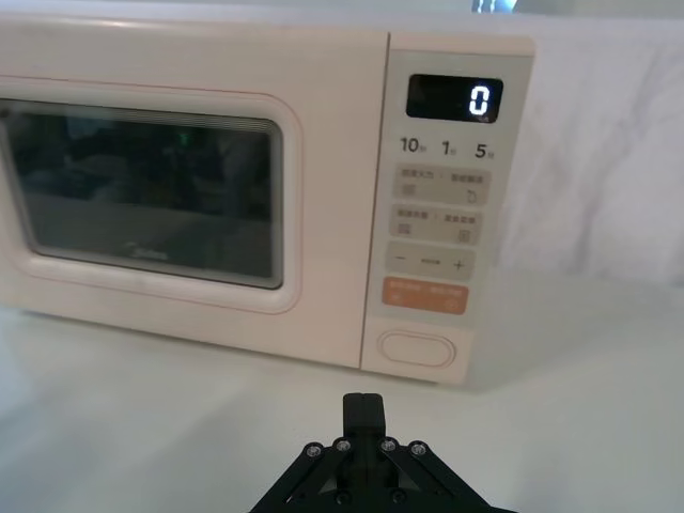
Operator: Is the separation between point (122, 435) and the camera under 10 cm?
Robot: No
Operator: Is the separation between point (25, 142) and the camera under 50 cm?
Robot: Yes
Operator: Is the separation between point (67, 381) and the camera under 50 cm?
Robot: Yes
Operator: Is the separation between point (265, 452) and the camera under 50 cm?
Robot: Yes
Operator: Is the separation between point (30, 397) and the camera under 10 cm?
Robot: No
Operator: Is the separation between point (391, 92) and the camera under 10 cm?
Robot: No
